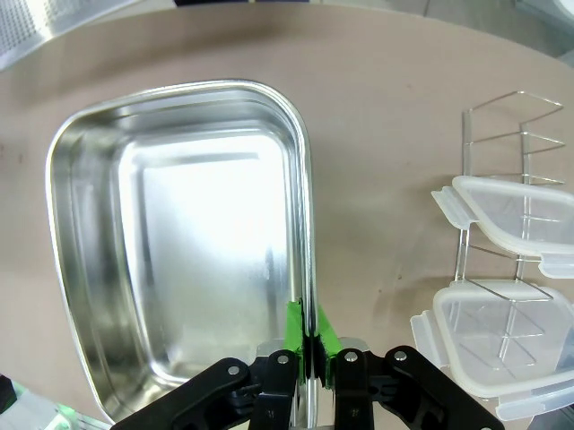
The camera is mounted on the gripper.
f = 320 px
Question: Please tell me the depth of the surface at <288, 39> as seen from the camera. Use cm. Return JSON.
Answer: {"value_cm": 31.8}

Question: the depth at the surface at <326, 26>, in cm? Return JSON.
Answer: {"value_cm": 31.3}

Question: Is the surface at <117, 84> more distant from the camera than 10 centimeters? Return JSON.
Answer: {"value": true}

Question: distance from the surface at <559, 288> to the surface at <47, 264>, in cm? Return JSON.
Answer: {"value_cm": 70.2}

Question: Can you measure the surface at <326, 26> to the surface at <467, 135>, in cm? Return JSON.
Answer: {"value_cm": 19.9}

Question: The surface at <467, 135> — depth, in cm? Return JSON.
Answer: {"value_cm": 31.2}

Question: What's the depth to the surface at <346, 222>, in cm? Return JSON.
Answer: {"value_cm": 33.2}

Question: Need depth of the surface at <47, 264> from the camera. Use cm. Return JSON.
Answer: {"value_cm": 36.5}

